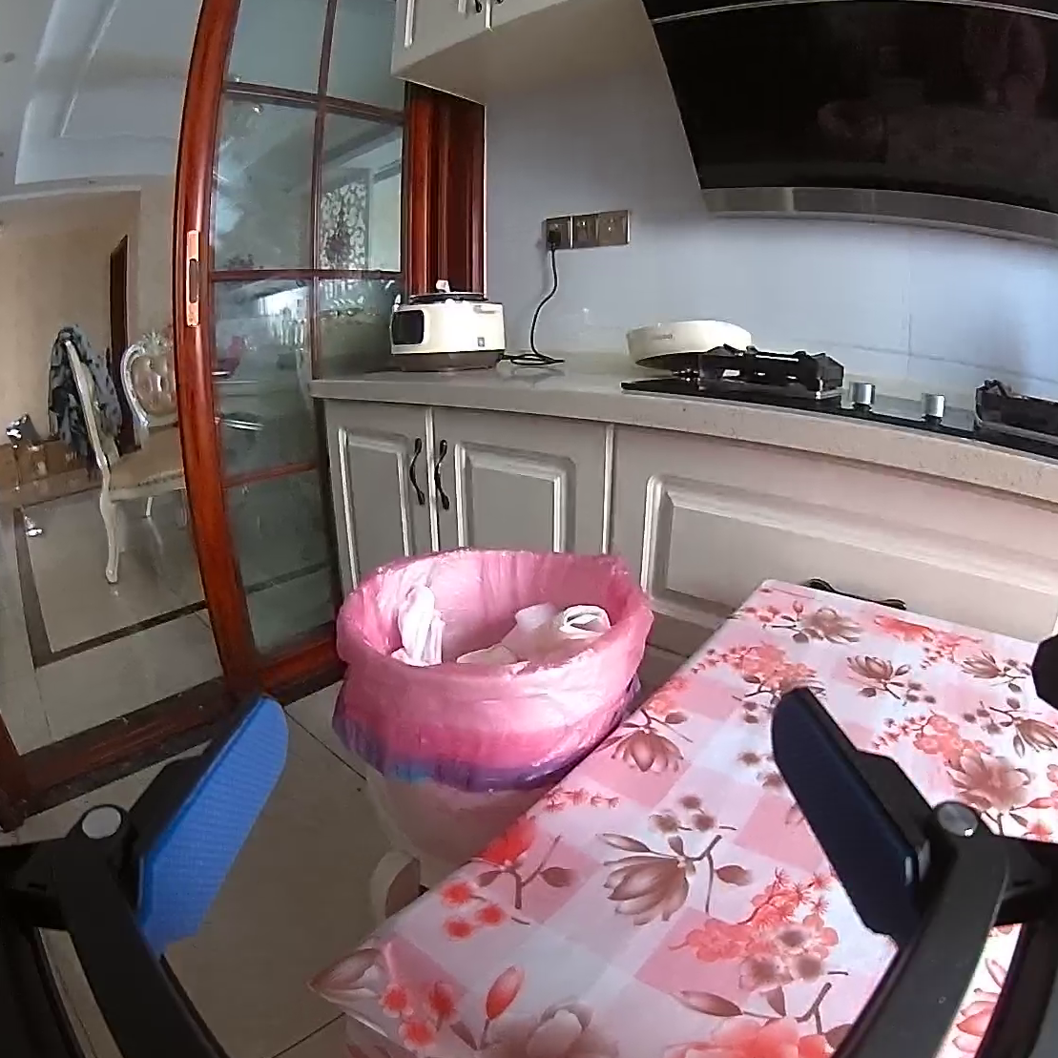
Input: Does the pink bin bag measure less than 100 mm from side to side? (yes/no)
Output: No
Input: Depth estimate for the pink bin bag, please. In mm, please.
Output: 380 mm
